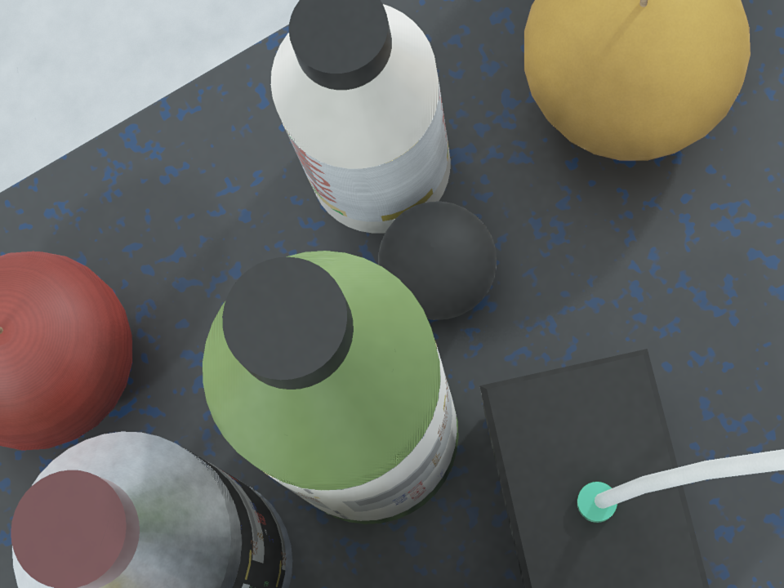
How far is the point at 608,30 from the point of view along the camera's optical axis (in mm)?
473

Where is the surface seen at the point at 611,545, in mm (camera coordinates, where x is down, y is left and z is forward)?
(79, -69, 444)

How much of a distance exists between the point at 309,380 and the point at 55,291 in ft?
0.565

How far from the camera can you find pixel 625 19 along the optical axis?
1.547 feet

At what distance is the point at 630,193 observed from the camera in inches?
20.97

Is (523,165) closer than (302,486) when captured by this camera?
No

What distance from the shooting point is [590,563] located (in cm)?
44.3

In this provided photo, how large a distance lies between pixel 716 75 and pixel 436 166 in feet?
0.333

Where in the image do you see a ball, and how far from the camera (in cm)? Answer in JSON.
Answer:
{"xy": [440, 257], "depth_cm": 49.0}

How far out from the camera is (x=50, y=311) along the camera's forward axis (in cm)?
47.7

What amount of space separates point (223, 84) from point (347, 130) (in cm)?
12.8

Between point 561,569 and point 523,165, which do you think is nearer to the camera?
point 561,569

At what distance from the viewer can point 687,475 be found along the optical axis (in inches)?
15.03

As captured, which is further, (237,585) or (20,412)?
(20,412)

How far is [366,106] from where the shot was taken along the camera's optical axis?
440mm

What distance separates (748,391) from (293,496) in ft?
0.555

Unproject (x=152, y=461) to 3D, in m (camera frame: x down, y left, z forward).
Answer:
(0.047, 0.067, 0.398)

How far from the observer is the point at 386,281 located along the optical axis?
0.389 metres
